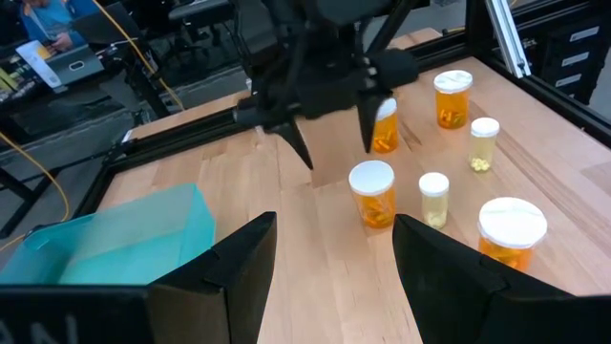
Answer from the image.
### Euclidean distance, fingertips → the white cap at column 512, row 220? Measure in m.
0.197

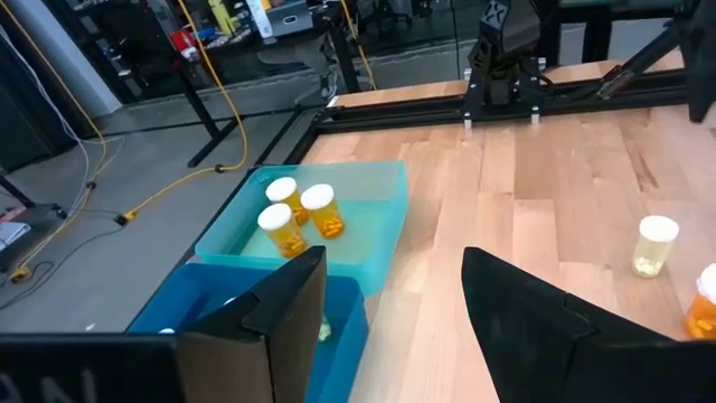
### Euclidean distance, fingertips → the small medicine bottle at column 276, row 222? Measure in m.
0.384

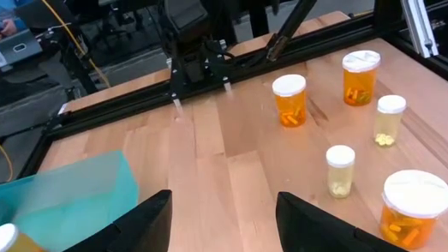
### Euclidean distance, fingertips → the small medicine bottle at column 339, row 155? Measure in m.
0.218

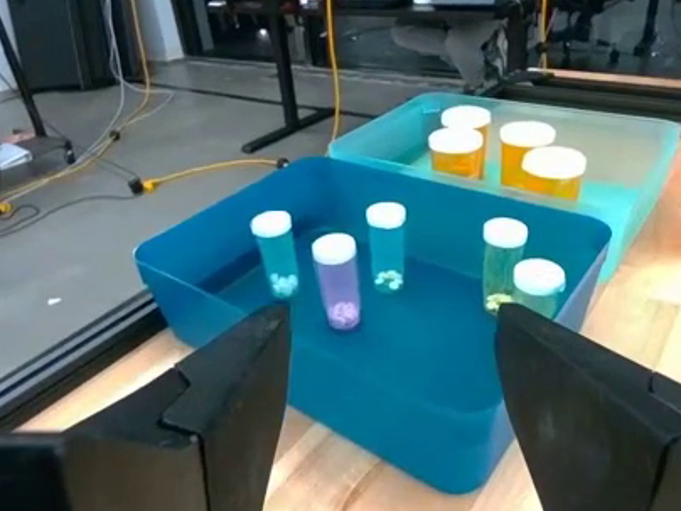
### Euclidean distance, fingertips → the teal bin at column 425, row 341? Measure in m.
0.255

